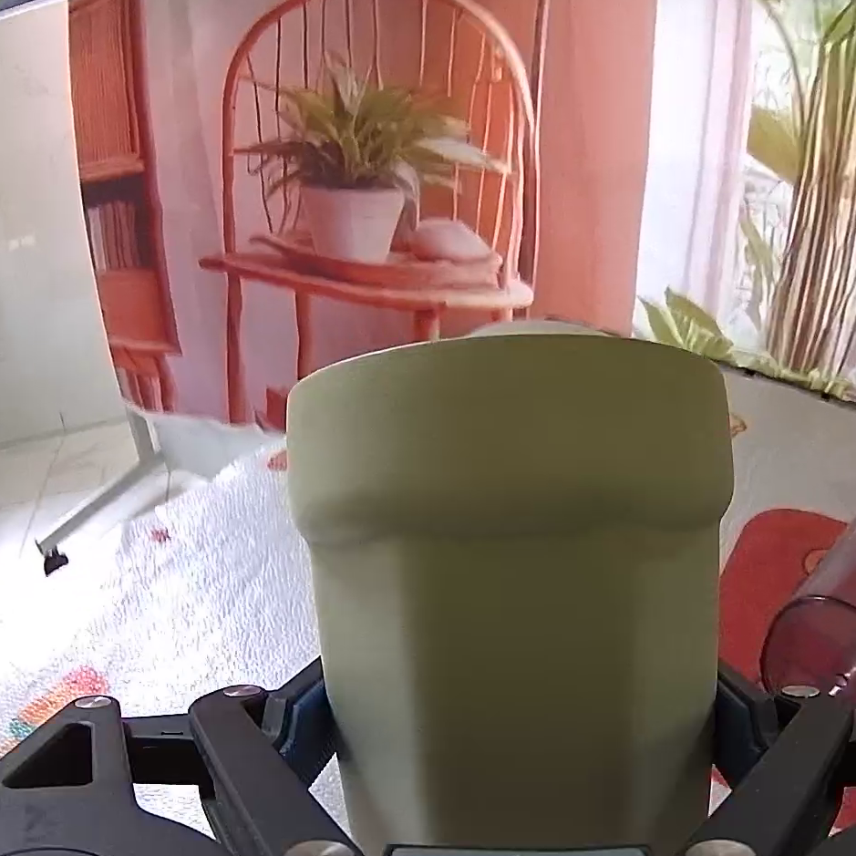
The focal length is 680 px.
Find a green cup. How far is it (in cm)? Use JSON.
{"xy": [512, 590], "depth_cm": 9.1}
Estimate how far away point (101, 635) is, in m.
0.237
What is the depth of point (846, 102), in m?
0.480
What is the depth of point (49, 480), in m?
1.204
